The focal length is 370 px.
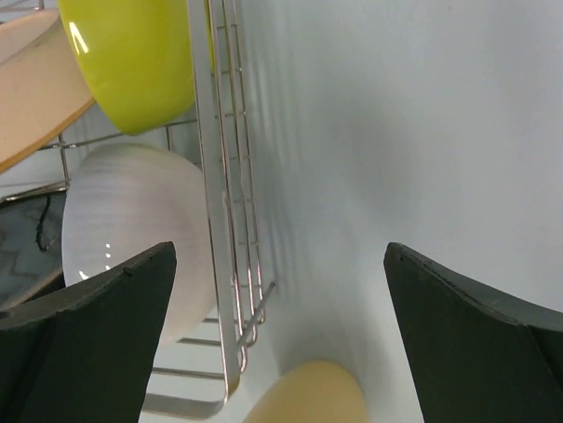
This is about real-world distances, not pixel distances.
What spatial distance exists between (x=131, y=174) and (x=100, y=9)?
7.2cm

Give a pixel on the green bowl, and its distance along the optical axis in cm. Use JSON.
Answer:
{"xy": [129, 48], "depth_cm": 16.2}

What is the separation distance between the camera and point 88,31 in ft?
0.51

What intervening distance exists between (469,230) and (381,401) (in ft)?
0.45

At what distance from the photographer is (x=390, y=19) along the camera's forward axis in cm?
22.9

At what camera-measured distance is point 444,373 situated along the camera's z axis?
0.322 ft

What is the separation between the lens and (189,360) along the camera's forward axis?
310mm

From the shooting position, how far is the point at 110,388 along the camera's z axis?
0.10 meters

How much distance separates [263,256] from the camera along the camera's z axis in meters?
0.28

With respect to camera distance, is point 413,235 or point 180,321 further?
point 413,235

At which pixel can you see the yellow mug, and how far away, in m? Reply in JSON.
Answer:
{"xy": [306, 398], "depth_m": 0.212}

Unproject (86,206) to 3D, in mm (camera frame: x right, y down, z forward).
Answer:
(-90, -2, 167)

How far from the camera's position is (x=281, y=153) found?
0.861 ft

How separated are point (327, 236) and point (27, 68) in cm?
19.6

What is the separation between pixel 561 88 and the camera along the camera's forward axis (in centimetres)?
20.4

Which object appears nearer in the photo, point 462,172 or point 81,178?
point 81,178

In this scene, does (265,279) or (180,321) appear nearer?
(180,321)

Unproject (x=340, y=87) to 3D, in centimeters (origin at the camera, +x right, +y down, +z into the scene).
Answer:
(4.0, -8.4, 24.4)
